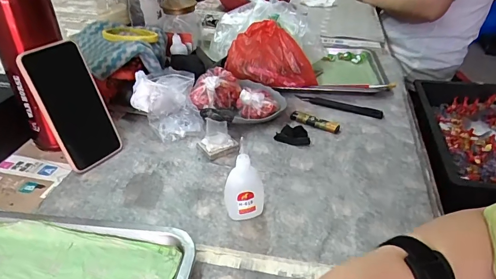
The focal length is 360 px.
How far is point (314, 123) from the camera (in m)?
0.577
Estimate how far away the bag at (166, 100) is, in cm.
57.6
